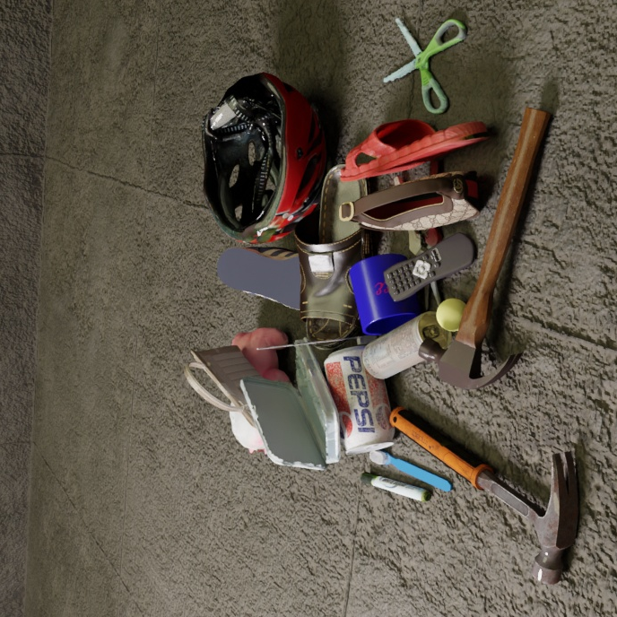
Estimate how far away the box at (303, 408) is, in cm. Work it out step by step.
Edge pixels: (296, 342), (339, 460)
Real size across the line of sight ≈ 17.7 cm
Size in the image = √((339 − 296)² + (460 − 342)²) = 126 px
Focal length ≈ 820 px
Depth = focal length × real size / size in the image = 820 × 17.7 / 126 = 115.2 cm
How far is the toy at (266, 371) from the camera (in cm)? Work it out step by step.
Edge pixels: (261, 327), (258, 452)
Real size across the line of sight ≈ 20.9 cm
Size in the image = √((261 − 258)² + (452 − 327)²) = 125 px
Depth = focal length × real size / size in the image = 820 × 20.9 / 125 = 137.1 cm
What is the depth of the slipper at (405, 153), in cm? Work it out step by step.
Edge pixels: (345, 159), (486, 128)
Real size across the line of sight ≈ 18.1 cm
Size in the image = √((486 − 345)² + (159 − 128)²) = 144 px
Depth = focal length × real size / size in the image = 820 × 18.1 / 144 = 103.1 cm
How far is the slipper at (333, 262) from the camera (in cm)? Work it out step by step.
Edge pixels: (334, 166), (333, 339)
Real size across the line of sight ≈ 24.3 cm
Size in the image = √((334 − 333)² + (339 − 166)²) = 173 px
Depth = focal length × real size / size in the image = 820 × 24.3 / 173 = 115.2 cm
